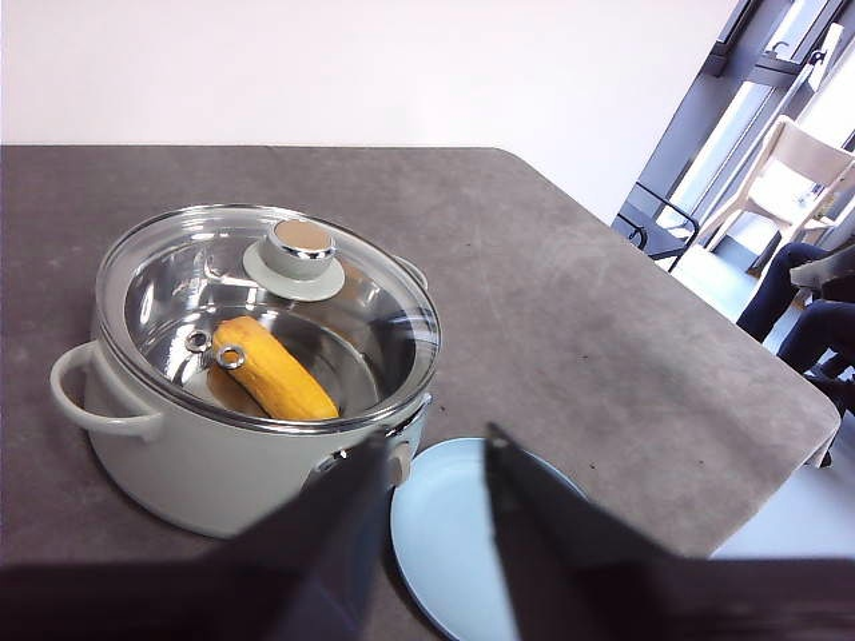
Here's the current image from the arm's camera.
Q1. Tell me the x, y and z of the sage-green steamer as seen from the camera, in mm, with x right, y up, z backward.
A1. (-140, -80, -362)

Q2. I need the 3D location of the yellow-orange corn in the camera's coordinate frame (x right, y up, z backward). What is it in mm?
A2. (-121, -37, -449)

